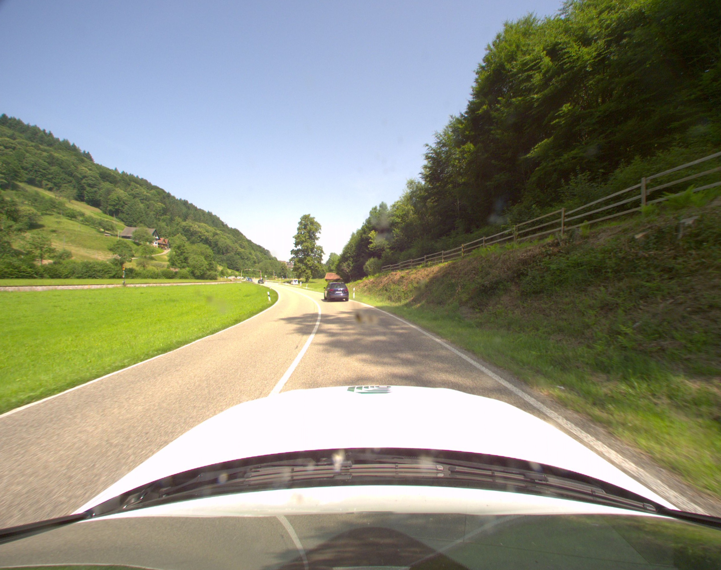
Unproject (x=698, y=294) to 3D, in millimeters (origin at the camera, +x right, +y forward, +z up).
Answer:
(5216, 4229, -168)

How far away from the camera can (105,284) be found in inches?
2453

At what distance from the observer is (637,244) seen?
18.6 feet

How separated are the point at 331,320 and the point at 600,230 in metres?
9.60

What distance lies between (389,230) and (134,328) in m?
37.4

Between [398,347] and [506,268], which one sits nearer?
[398,347]

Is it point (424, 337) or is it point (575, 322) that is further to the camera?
point (424, 337)

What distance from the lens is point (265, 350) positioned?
6335 mm

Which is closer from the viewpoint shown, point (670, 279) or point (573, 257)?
point (670, 279)

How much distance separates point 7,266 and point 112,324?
8800 centimetres

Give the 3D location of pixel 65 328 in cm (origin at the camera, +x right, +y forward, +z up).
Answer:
(-1852, 1667, -276)

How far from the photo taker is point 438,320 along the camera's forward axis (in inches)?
400

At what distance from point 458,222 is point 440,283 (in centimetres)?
1260

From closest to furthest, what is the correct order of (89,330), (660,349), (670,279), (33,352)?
1. (660,349)
2. (670,279)
3. (33,352)
4. (89,330)

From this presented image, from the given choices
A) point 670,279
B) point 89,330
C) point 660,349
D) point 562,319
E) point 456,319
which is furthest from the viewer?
point 89,330

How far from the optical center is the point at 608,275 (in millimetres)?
6136

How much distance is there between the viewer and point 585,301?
6.16 metres

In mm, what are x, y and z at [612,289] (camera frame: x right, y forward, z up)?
(5270, 5745, -123)

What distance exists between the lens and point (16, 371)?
8630 mm

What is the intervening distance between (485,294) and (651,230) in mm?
5478

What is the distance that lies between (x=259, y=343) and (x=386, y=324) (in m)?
4.44

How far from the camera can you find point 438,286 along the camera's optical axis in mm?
16085

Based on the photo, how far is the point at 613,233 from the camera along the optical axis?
7.55 m
